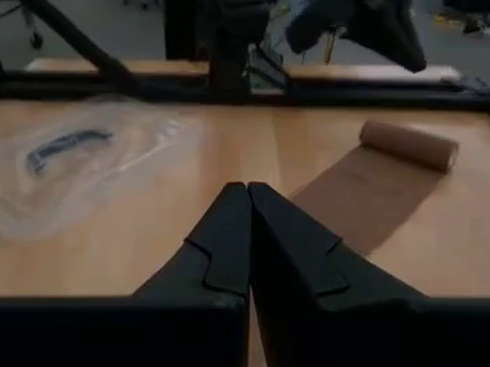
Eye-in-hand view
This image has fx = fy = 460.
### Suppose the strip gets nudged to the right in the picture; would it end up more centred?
no

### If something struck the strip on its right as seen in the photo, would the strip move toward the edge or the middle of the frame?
the middle

